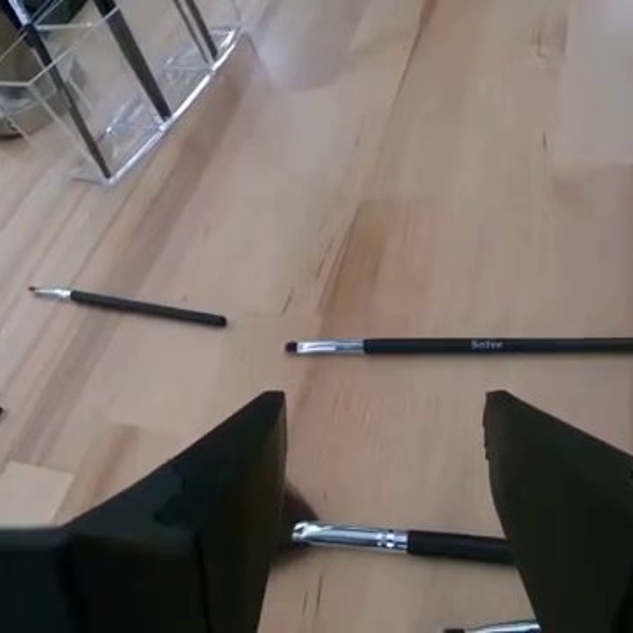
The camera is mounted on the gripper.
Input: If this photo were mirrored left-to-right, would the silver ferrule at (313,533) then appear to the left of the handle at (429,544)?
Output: No.
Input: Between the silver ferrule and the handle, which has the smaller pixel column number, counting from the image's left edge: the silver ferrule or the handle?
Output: The silver ferrule.
